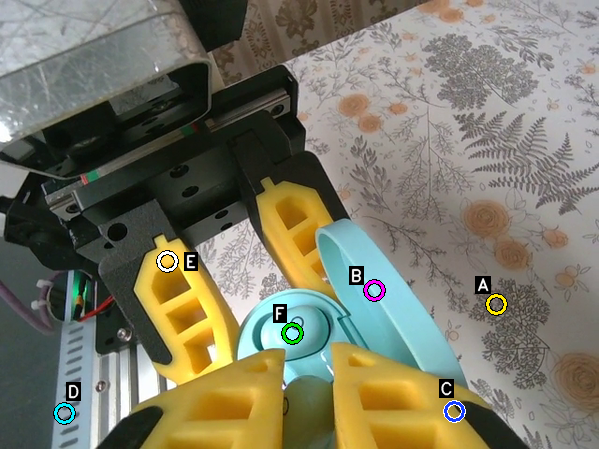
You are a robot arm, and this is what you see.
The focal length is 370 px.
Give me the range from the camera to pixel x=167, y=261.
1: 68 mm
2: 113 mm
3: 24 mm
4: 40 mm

2: 113 mm

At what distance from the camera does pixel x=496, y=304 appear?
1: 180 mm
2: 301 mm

2: 301 mm

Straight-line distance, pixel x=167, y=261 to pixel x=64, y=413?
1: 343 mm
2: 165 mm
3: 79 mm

1: 343 mm

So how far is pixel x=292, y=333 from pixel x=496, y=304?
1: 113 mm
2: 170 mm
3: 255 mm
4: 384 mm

3: 255 mm

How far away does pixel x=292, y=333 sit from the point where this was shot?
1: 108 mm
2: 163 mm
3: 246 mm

1: 108 mm

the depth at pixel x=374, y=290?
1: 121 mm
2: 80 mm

2: 80 mm

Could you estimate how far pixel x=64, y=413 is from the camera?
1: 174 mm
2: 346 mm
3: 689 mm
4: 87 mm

2: 346 mm

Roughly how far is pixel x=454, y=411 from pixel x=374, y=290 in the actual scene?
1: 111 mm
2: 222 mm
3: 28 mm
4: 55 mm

3: 28 mm

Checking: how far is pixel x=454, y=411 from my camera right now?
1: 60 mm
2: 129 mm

1: 60 mm

